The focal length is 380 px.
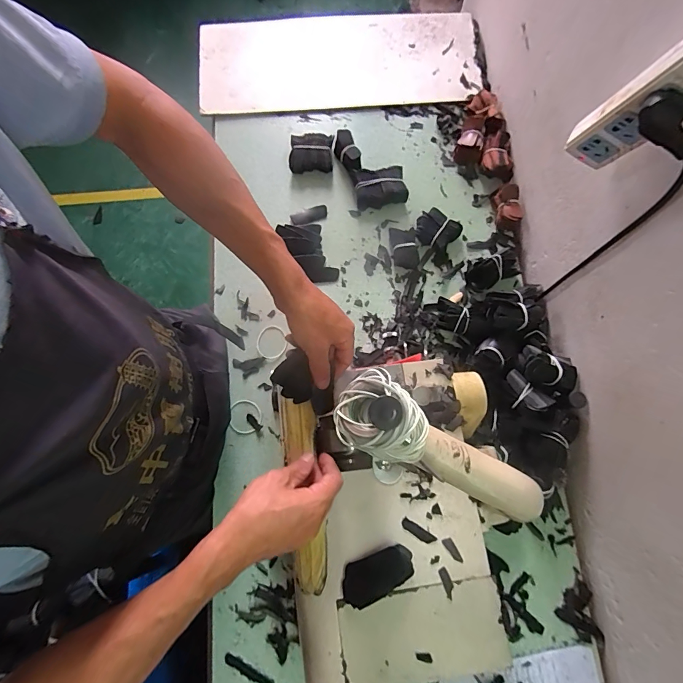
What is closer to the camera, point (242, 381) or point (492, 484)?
point (492, 484)

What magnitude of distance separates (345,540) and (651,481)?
0.352 metres

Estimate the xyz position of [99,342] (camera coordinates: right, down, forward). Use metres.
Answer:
(-0.173, 0.001, 0.271)

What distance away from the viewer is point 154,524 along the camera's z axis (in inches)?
16.06

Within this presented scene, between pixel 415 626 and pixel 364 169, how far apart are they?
66.4 centimetres

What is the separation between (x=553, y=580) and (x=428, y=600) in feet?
0.860

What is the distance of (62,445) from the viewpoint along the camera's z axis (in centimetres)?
24.0

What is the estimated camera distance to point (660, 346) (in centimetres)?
40.9

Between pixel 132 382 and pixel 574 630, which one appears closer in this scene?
pixel 132 382

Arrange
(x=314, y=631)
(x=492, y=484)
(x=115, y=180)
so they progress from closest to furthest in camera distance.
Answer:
(x=492, y=484) → (x=314, y=631) → (x=115, y=180)

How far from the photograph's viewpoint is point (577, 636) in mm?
533

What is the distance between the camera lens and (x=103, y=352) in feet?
0.899

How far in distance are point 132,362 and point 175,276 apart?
1.255 metres

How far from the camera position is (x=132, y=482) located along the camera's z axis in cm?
32.7

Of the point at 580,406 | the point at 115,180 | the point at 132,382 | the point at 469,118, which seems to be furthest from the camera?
the point at 115,180

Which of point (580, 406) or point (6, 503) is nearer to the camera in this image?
point (6, 503)

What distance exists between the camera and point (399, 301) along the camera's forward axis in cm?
64.7

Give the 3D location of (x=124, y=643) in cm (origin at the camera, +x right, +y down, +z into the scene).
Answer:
(-16.1, 22.5, 28.3)

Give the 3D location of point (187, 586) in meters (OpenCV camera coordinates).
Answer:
(-0.123, 0.196, 0.303)

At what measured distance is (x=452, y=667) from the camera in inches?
15.72

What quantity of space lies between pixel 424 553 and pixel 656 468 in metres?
0.276

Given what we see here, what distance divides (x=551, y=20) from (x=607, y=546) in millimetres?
761

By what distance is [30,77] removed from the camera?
24.9 centimetres
